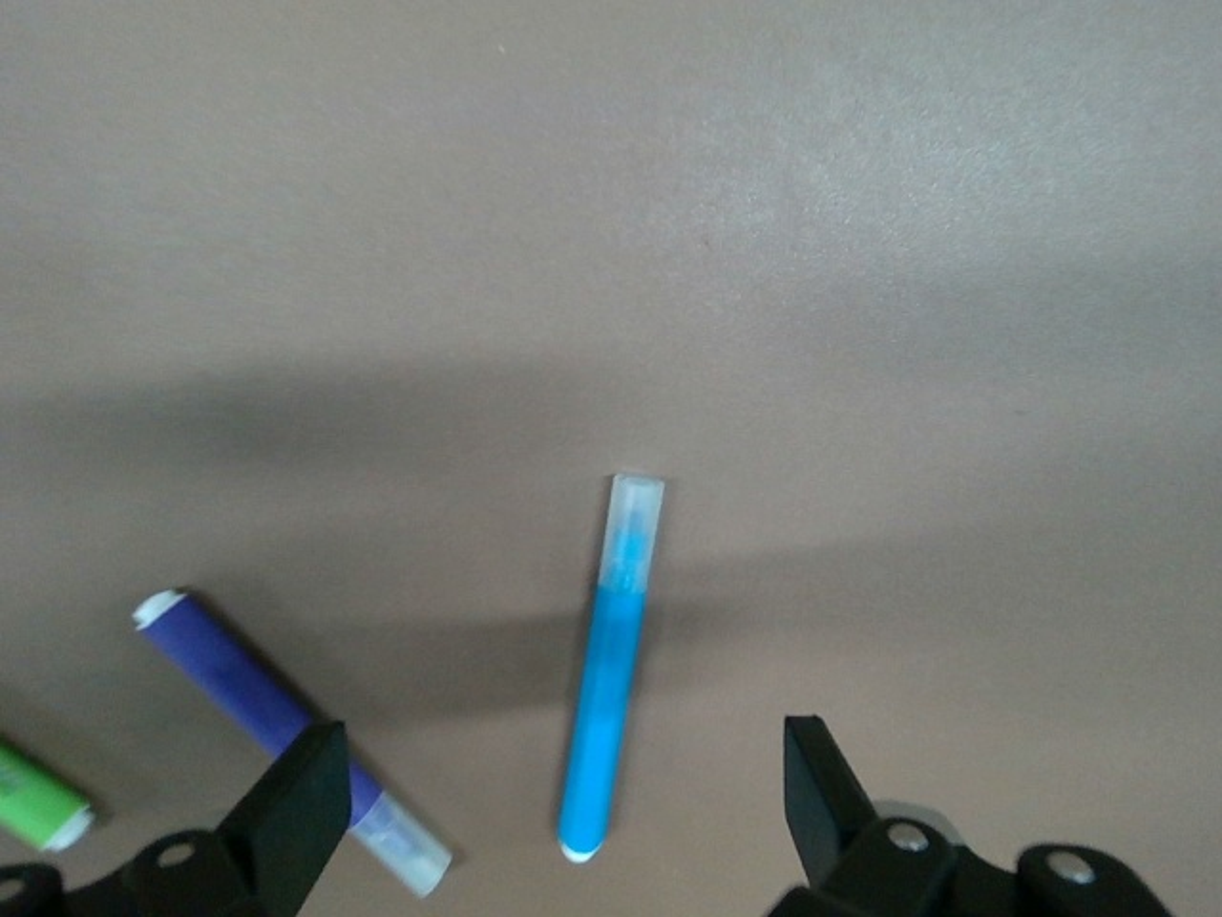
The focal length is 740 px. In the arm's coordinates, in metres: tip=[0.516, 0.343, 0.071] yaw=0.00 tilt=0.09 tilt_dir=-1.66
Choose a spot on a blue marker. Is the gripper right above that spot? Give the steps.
Blue marker: pixel (634, 511)
Going straight down, the gripper lands at: (581, 599)
Offset right in the image ≈ 0.017 m
Offset up in the image ≈ 0.031 m
Image right, in the arm's axes = (cos(yaw), sin(yaw)) = (cos(0.00), sin(0.00)) = (1.000, 0.000)
Image up, in the arm's axes = (-sin(yaw), cos(yaw)) = (0.000, 1.000)
Move = offset right · image right + offset up · image up = 0.017 · (1.000, 0.000) + 0.031 · (0.000, 1.000) = (0.017, 0.031) m
New position = tip + move = (0.516, 0.343) + (0.017, 0.031) = (0.533, 0.374) m
Length of the move = √(0.017² + 0.031²) = 0.035 m
Lined up (within 0.02 m)? 0.035 ≥ 0.02, so no
